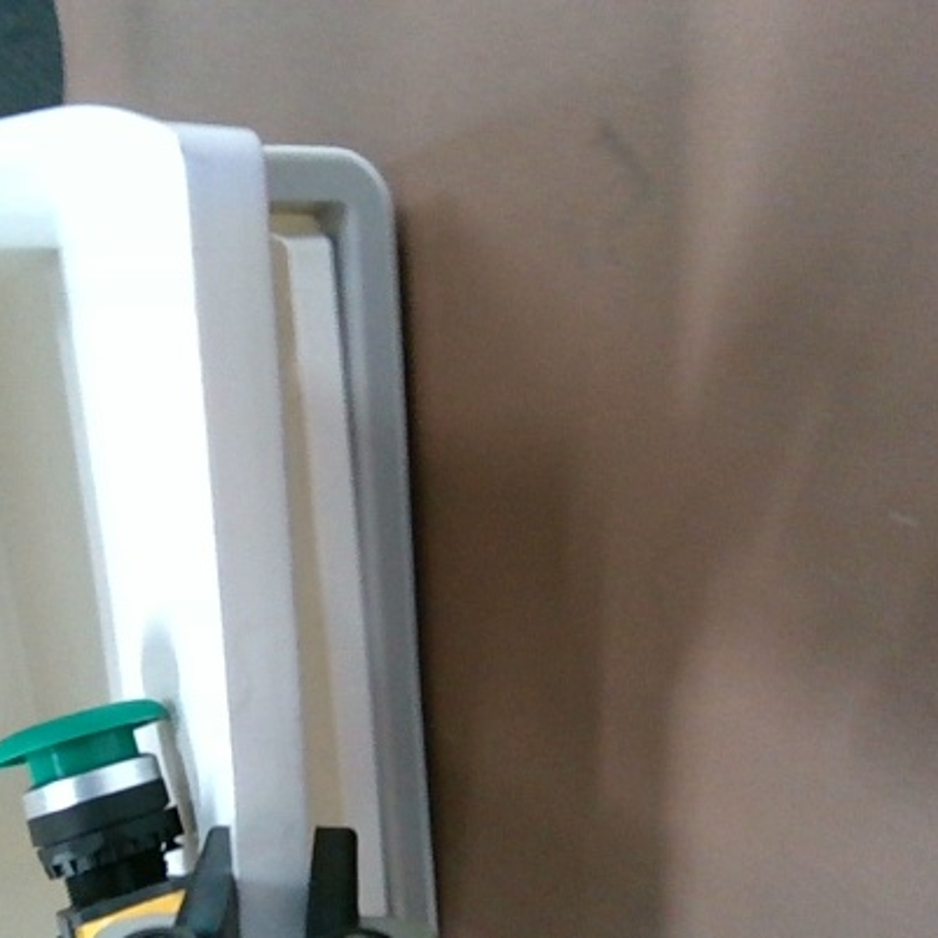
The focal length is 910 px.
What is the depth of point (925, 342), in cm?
12.7
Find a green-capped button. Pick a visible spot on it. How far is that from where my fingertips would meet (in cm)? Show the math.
Where the fingertips would meet: at (280, 914), depth ≈ 16.4 cm
Green-capped button: at (92, 738), depth ≈ 17.9 cm
Ahead = object depth - fingertip depth = 17.9 - 16.4 = 1.5 cm
Right of the fingertips ≈ -3.8 cm
Down from the fingertips ≈ -2.9 cm
Straight-line distance = sqrt(ahead^2 + right^2 + down^2) = sqrt(1.5^2 + (-3.8)^2 + (-2.9)^2) = 5.0 cm
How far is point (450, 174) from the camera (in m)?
0.22
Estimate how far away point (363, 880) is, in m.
0.27
